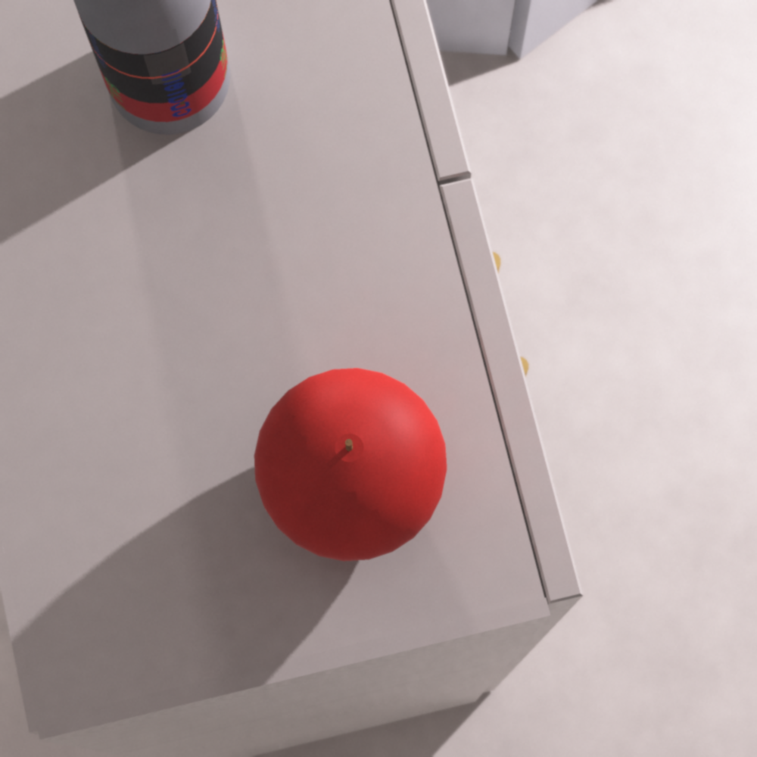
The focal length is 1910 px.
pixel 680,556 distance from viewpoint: 4.5 ft
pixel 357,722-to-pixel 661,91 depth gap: 0.7 ft
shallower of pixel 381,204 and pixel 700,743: Pixel 381,204
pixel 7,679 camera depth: 4.4 ft
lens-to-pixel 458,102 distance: 4.7 ft
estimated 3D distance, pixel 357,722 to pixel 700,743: 0.9 ft
